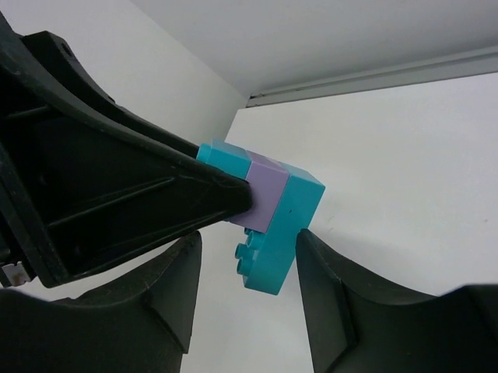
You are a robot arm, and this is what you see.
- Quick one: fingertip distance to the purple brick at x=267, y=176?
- 31 mm
